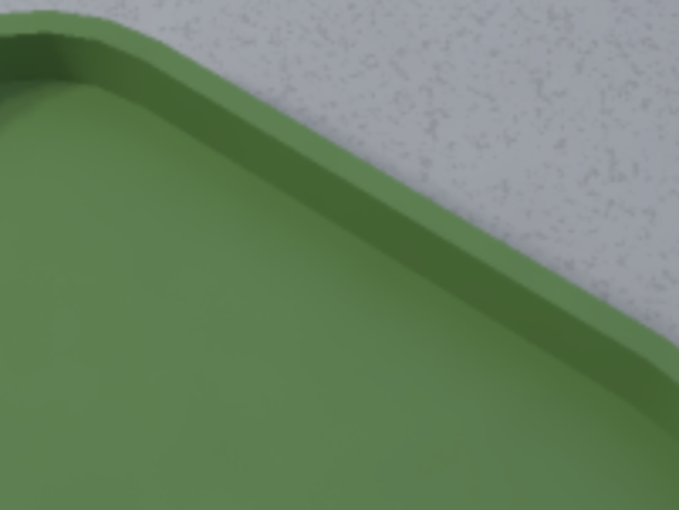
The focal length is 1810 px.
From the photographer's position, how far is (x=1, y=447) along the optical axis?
26.2 centimetres

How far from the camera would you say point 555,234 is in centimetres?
30.0

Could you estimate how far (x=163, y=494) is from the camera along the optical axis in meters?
0.261

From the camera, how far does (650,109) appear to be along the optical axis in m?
0.318

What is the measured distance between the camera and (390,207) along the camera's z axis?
0.281 metres

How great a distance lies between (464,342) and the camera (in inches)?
11.10

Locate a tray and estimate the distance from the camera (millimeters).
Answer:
[86, 440], 264 millimeters
